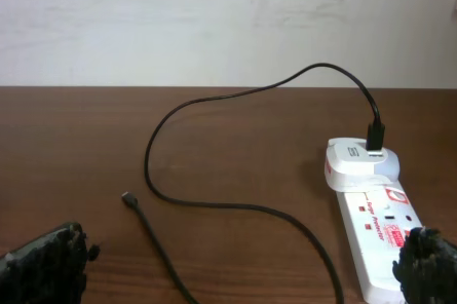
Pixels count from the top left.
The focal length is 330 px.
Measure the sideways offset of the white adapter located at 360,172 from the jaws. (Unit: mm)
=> Maybe 107 millimeters to the right.
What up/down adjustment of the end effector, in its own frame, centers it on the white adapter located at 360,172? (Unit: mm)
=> You'd move 106 millimeters down.
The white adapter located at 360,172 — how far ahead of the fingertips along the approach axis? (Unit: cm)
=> About 19.7 centimeters.
